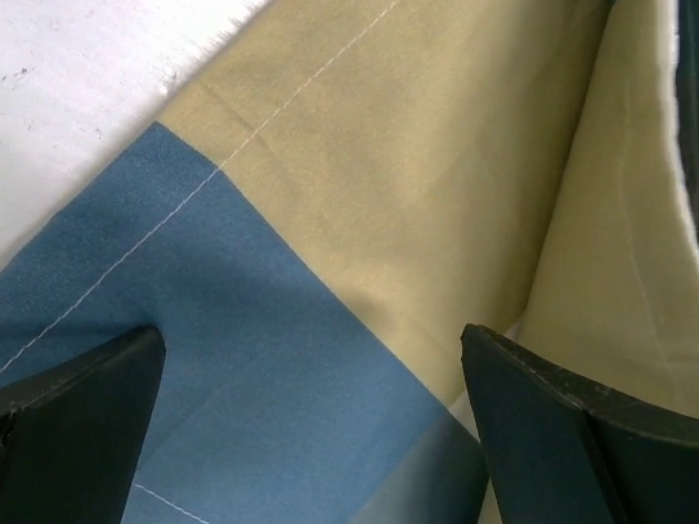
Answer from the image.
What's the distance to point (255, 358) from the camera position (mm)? 162
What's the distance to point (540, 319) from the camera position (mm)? 185
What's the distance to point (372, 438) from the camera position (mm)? 193
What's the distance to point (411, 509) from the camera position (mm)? 219
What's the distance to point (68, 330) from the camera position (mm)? 135
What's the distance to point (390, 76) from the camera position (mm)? 151
